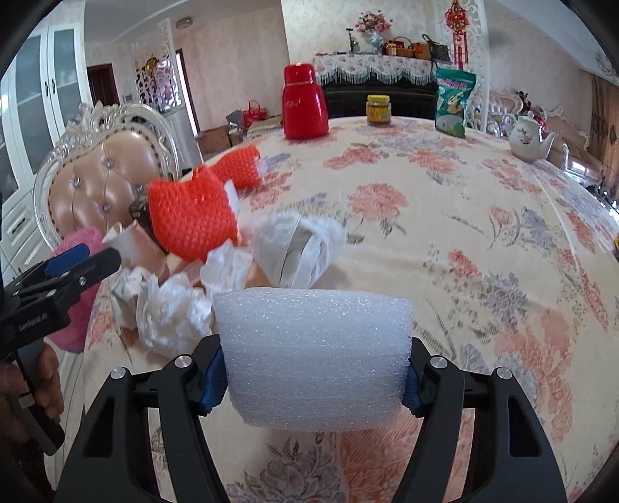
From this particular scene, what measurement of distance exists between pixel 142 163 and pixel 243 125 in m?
3.50

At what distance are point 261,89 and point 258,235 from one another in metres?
4.03

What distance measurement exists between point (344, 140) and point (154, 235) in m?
0.53

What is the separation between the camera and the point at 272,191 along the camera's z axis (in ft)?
1.30

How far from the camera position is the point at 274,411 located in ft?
0.26

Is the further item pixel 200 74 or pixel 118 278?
pixel 200 74

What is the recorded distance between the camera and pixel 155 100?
2.28 m

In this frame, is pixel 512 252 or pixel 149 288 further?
pixel 512 252

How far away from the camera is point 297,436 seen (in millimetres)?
128

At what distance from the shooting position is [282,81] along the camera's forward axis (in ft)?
10.01

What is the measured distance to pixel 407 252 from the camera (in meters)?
0.25

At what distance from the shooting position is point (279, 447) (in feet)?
0.40

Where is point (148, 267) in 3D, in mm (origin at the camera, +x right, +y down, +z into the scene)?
(-194, 14, 237)

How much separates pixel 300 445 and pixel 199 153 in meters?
3.79

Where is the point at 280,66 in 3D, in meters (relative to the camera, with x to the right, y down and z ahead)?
(-0.486, -2.989, 2.881)

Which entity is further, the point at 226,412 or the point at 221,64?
the point at 221,64

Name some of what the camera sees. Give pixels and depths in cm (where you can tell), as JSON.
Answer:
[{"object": "floral table", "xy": [445, 201], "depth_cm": 32.4}, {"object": "pink bin", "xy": [76, 320]}, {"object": "white foam block", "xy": [313, 356], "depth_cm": 7.9}]

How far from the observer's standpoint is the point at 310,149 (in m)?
0.55
